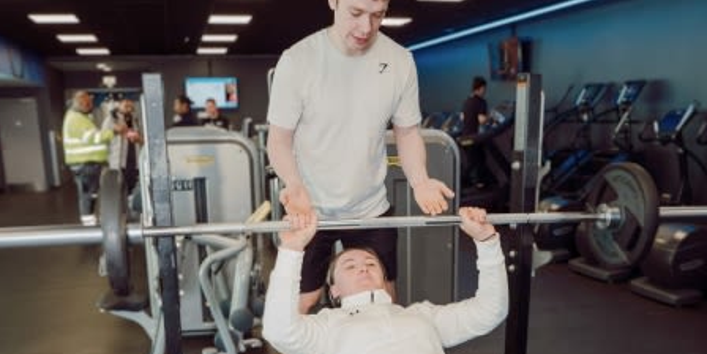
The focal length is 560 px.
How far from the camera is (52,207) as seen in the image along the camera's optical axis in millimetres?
7754

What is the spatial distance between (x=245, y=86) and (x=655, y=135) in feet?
29.7

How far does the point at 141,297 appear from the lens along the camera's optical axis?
2.59m

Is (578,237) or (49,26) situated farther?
(49,26)

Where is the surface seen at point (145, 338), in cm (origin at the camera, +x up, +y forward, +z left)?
(-88, 303, 112)

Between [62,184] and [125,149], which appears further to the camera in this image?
[62,184]

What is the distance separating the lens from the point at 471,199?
598 centimetres

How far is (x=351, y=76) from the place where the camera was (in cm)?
155

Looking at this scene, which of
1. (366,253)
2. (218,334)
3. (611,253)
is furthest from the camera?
(611,253)

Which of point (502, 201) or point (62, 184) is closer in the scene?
point (502, 201)

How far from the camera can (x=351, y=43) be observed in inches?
57.6

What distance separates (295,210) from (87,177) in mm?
4656

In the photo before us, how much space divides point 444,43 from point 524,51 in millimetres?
2589

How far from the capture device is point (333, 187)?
5.23 feet

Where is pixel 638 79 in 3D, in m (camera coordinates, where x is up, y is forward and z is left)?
(0.96, 5.53, -2.83)

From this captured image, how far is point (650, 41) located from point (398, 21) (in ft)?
11.0

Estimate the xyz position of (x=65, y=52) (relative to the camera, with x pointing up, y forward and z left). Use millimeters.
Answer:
(2264, 10322, 5265)

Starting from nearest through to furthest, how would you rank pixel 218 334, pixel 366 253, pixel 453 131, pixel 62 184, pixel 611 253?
pixel 366 253 < pixel 218 334 < pixel 611 253 < pixel 453 131 < pixel 62 184

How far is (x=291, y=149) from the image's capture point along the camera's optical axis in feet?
5.14

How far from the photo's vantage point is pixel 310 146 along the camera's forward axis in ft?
5.22

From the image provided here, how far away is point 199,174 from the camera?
2830mm

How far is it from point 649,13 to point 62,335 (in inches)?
221

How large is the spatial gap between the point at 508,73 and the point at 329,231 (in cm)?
628
